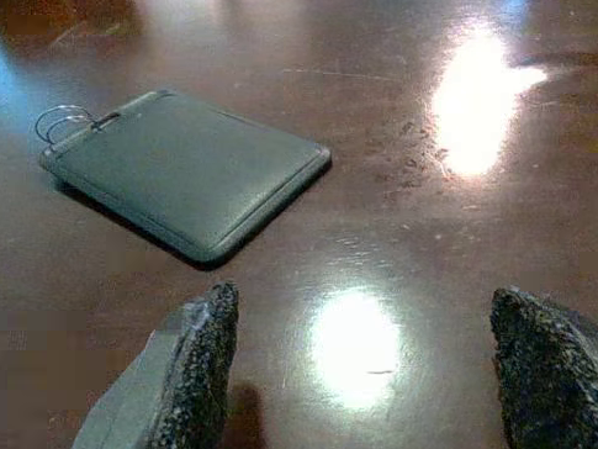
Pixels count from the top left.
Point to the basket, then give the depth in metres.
no basket visible
